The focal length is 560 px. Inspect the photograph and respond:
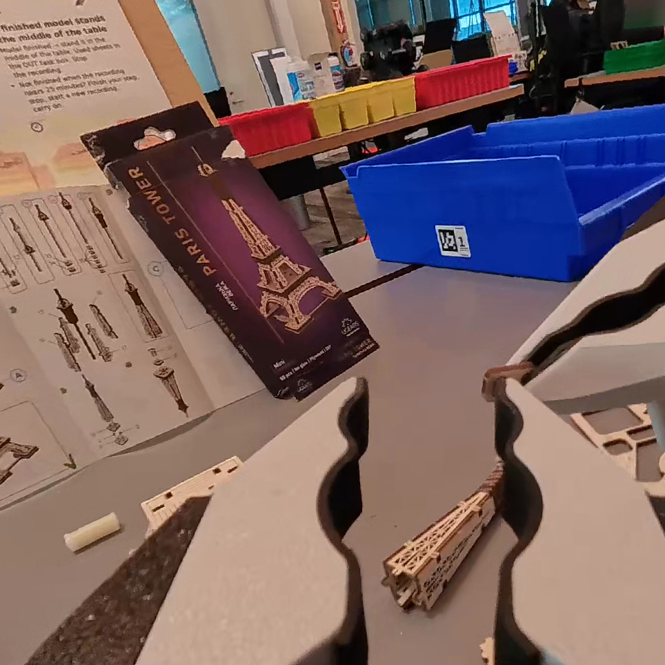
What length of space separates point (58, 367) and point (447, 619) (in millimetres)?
303

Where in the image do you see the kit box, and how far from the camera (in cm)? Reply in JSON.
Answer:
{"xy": [252, 255], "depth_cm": 43.4}

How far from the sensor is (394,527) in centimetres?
24.8

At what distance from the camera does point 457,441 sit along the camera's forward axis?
0.982 feet

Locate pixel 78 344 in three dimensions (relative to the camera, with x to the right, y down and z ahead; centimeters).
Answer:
(-15.4, 1.5, 39.5)

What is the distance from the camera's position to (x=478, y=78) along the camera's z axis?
2185 mm

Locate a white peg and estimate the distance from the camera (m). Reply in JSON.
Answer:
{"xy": [92, 531], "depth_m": 0.307}

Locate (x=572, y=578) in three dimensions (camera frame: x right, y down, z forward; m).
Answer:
(0.034, 0.035, 0.069)

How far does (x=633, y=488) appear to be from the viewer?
0.086m

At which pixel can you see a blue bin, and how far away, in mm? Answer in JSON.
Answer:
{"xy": [525, 205], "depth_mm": 466}

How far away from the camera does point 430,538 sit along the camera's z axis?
212mm

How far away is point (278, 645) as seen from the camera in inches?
2.58

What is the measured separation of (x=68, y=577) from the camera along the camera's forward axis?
28.6 cm

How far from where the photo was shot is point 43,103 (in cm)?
45.8

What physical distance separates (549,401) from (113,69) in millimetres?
442
